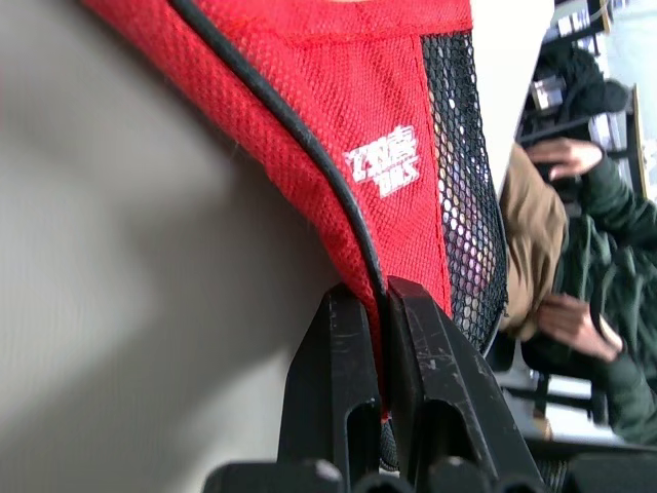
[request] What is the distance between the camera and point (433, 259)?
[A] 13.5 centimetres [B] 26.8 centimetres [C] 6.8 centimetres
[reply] [A] 13.5 centimetres
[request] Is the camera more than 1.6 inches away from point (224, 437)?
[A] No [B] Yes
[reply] [B] Yes
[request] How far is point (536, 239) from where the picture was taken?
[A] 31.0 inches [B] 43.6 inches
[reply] [A] 31.0 inches
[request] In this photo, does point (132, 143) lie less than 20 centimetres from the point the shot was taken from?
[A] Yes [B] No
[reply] [A] Yes
